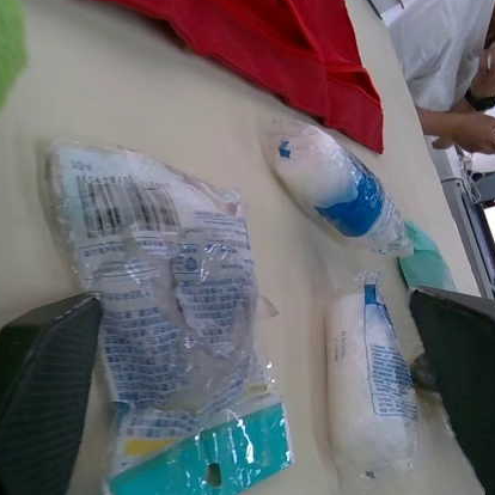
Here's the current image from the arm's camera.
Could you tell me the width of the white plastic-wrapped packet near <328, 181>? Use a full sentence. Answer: Edge to edge, the white plastic-wrapped packet near <328, 181> spans 3.4 centimetres.
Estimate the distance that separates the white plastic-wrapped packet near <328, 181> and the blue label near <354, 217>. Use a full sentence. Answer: Measured point to point, the white plastic-wrapped packet near <328, 181> and the blue label near <354, 217> are 2.6 centimetres apart.
